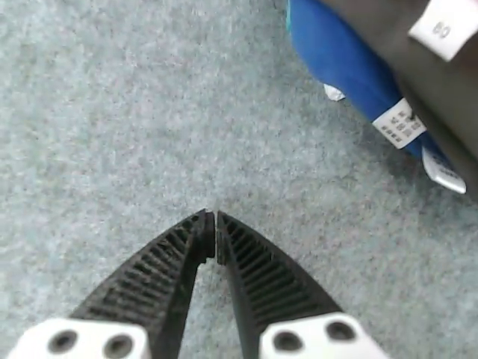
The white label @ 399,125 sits 11.3 centimetres from the camera.
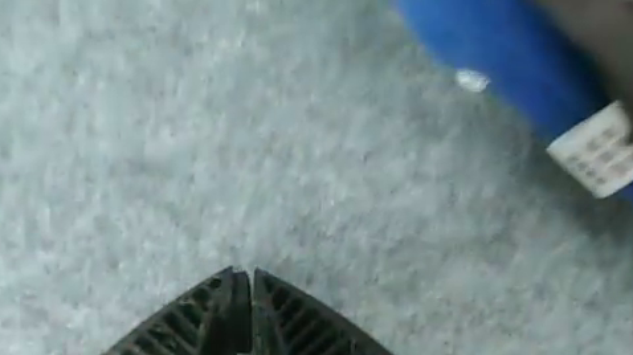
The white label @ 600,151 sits 10.0 centimetres from the camera.
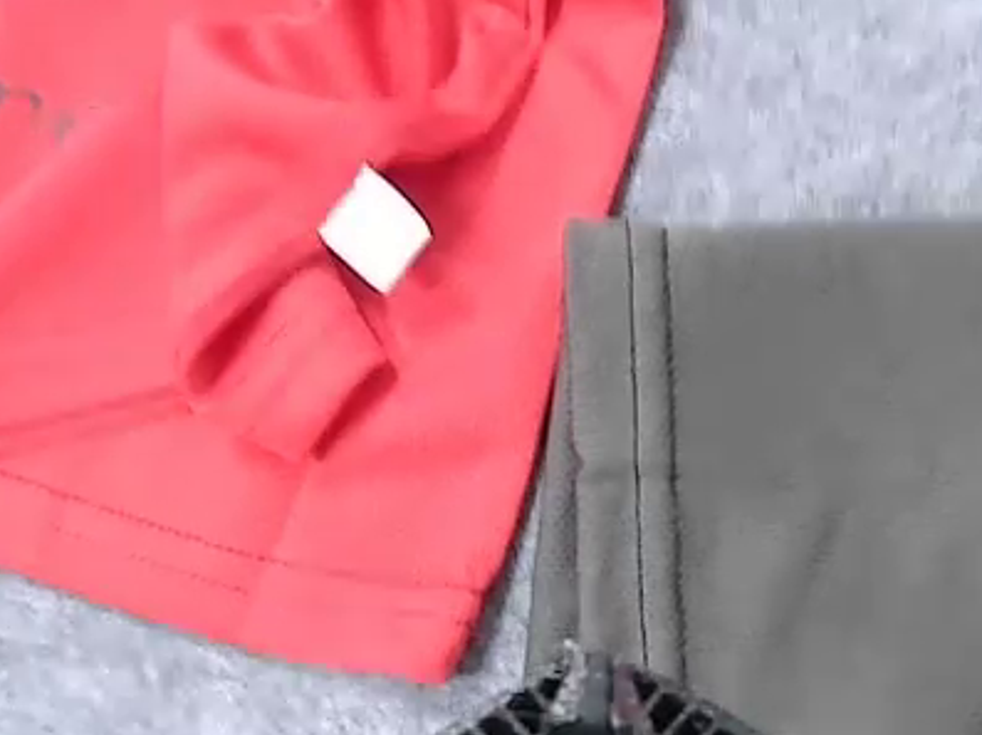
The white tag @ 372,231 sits 20.7 centimetres from the camera.
